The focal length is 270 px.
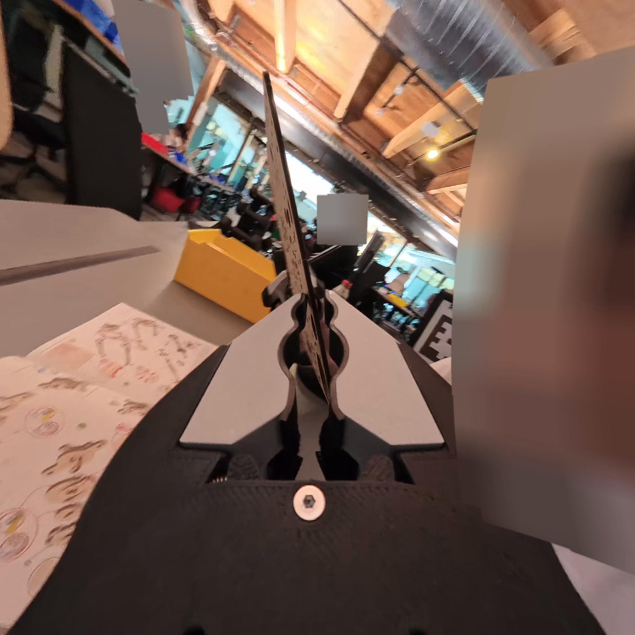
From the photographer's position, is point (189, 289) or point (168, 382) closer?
point (168, 382)

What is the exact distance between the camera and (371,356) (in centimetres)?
9.0

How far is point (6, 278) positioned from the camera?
0.289 metres

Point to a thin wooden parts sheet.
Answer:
[282,192]

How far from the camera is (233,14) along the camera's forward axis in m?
4.671

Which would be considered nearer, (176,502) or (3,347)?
(176,502)

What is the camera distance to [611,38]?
1.629 metres

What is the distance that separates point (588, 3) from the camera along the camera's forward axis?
61.09 inches

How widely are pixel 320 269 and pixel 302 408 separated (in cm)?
179.3

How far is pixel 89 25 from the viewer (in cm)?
144.7

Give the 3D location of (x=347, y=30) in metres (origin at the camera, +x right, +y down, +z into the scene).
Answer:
(0.409, -3.875, 3.602)

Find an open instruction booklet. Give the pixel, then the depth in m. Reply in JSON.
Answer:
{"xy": [85, 396], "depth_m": 0.210}

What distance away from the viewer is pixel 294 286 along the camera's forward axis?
20.3 centimetres

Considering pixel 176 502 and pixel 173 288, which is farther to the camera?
pixel 173 288

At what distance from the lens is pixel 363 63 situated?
348.2cm

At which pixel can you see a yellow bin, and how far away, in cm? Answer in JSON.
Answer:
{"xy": [220, 268], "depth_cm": 51.4}

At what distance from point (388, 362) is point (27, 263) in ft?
1.502

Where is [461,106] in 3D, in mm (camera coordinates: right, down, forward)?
(1689, -2483, 3132)

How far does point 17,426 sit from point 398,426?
0.239 meters

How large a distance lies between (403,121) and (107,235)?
221.40 inches
